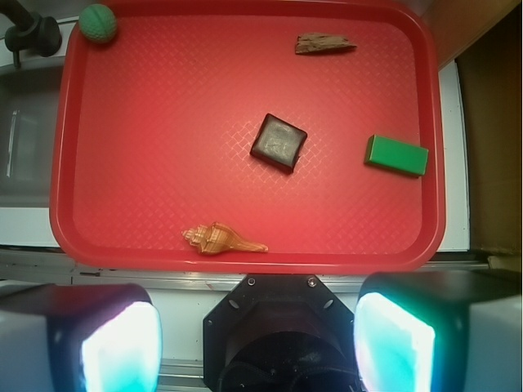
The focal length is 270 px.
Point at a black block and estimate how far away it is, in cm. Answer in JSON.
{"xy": [278, 143], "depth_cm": 27.0}
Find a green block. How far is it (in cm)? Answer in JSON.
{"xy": [396, 156], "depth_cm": 27.2}
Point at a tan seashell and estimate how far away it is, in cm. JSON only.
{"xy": [219, 238], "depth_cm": 26.0}
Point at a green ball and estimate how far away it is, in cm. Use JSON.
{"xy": [99, 21], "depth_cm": 28.5}
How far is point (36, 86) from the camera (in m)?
0.31
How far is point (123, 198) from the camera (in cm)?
28.5
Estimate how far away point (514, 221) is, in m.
0.23
